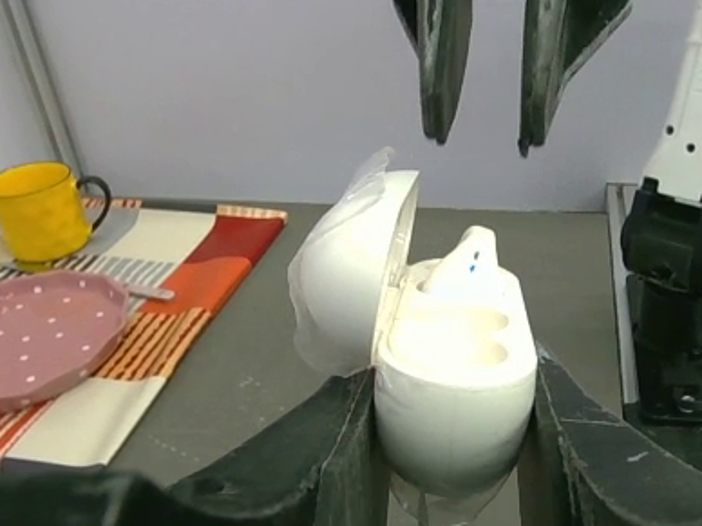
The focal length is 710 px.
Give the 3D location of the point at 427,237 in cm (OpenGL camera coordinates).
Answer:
(8.8, 2.8, -79.3)

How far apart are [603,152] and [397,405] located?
799 millimetres

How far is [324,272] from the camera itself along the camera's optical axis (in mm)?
106

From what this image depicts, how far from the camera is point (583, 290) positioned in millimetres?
673

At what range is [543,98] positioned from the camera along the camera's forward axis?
0.137m

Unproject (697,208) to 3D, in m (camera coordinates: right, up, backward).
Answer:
(0.249, 0.039, -0.480)

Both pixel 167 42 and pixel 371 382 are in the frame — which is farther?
pixel 167 42

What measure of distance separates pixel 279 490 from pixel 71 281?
2.391 ft

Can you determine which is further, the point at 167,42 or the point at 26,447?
the point at 167,42

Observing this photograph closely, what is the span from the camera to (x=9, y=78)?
0.941 m

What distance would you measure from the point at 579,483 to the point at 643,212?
0.481 meters

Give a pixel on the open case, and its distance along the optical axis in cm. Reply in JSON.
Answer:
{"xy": [444, 326], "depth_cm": 11.0}

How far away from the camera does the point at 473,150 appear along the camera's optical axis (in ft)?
2.834

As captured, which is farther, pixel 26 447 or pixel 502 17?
pixel 502 17

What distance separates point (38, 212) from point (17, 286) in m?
0.087

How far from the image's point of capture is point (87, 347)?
665 millimetres

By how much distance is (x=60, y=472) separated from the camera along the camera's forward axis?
55.0 centimetres

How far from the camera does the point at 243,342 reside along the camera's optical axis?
0.663 meters
